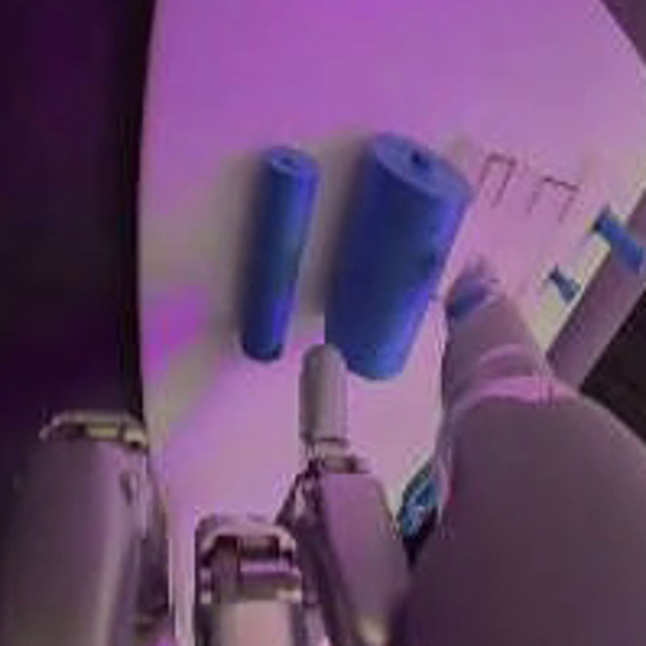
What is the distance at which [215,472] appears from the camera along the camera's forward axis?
0.17 metres

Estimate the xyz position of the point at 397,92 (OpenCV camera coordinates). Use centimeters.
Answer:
(2.0, -5.7, 13.0)

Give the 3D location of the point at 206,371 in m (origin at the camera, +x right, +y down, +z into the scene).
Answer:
(-0.038, 0.012, 0.143)

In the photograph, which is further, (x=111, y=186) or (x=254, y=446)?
(x=254, y=446)

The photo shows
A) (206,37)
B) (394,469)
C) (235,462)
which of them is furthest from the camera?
(394,469)

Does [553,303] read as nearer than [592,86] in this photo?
No

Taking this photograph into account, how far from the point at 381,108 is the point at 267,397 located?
0.304ft

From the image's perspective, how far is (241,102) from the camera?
0.11 metres

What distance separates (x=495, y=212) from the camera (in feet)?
0.56

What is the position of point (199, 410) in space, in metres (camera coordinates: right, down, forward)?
(-0.043, 0.023, 0.150)

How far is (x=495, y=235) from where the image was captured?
17.8cm

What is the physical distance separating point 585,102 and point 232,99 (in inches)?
6.83

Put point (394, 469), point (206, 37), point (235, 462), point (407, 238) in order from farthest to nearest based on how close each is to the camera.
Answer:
point (394, 469) → point (235, 462) → point (407, 238) → point (206, 37)

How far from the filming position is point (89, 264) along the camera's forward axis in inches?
4.10

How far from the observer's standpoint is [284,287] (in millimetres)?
120

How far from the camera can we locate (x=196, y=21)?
89 millimetres

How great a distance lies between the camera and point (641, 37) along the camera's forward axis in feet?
0.60

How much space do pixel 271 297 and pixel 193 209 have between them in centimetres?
2.8

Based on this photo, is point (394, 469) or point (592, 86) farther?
point (394, 469)

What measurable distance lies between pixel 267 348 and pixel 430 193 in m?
0.06

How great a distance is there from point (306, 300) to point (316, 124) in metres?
0.05

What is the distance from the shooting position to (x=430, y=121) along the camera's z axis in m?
0.14
